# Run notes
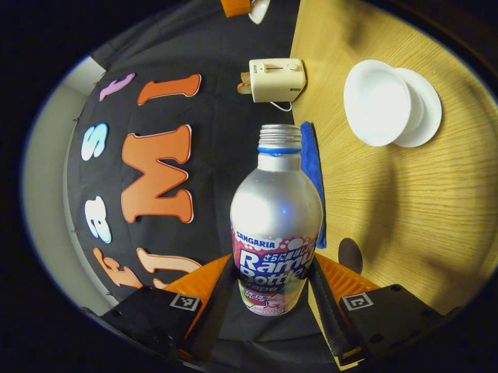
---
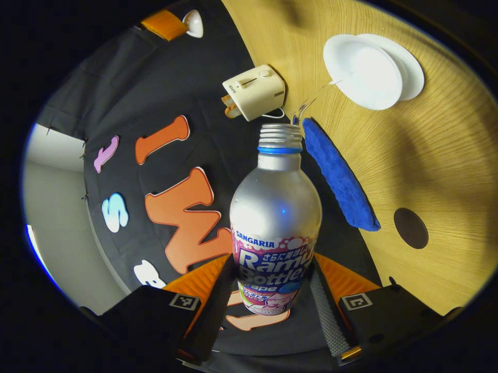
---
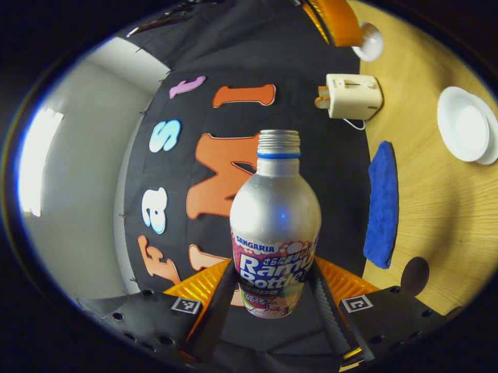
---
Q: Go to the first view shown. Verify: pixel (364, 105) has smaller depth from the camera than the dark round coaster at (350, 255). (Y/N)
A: Y.
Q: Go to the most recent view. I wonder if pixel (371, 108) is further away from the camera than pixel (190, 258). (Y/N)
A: N.
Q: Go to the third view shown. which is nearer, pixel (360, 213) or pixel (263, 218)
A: Pixel (263, 218).
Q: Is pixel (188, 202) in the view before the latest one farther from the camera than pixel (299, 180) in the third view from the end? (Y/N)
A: Y.
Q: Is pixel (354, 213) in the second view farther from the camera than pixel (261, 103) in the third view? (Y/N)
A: N.
